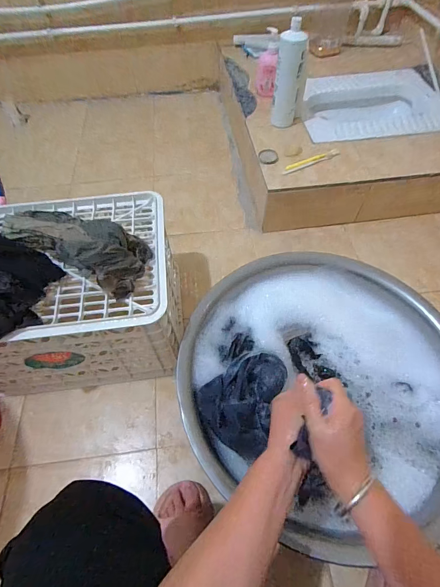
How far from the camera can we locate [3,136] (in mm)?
1285

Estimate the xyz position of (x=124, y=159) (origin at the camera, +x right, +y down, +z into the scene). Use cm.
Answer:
(-36.8, -51.8, 120.4)

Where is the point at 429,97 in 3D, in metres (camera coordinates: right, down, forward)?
(0.760, -0.708, 1.130)

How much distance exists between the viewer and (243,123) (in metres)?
1.072

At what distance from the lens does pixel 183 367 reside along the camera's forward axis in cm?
58.2

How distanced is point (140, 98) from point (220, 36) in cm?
45.4

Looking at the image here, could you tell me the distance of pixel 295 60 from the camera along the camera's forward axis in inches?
34.25

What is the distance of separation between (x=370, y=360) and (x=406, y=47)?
5.154 ft

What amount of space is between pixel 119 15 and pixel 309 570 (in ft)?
6.420

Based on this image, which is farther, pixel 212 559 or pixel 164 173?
pixel 164 173

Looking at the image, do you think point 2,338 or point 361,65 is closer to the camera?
point 2,338

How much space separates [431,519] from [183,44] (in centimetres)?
180.0

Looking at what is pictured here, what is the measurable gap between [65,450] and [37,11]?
1618 mm

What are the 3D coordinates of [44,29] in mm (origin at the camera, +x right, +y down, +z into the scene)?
(-721, -1083, 1281)

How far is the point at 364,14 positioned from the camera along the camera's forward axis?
1367 millimetres

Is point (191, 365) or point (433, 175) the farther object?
point (433, 175)

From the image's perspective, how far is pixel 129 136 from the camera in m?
1.304

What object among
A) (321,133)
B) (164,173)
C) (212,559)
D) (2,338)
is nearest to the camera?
(212,559)

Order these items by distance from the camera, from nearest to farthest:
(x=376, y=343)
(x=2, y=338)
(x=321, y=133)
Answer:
1. (x=2, y=338)
2. (x=376, y=343)
3. (x=321, y=133)

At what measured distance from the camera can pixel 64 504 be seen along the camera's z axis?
0.313 metres

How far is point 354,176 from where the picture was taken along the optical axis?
89.8cm

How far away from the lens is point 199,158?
122.4 centimetres

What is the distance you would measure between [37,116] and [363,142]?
1336 millimetres
